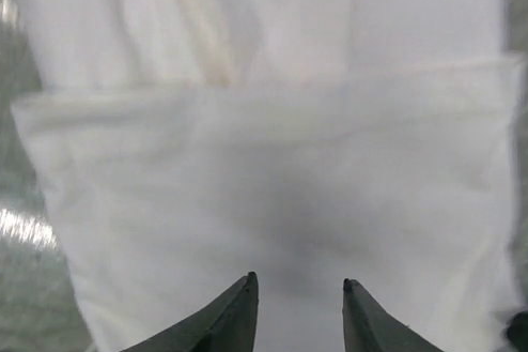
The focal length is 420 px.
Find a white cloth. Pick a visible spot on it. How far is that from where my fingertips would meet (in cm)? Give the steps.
Where the fingertips would meet: at (299, 286), depth: about 14.9 cm
White cloth: at (313, 170), depth: about 22.1 cm
Forward = object depth - fingertip depth = 22.1 - 14.9 = 7.2 cm
Right of the fingertips: about 0.5 cm
Down from the fingertips: about -5.3 cm
Total distance = sqrt(forward^2 + right^2 + down^2) = sqrt(7.2^2 + 0.5^2 + (-5.3)^2) = 9.0 cm
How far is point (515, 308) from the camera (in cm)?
31.2
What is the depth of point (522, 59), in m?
0.261
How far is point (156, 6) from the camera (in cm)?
18.8
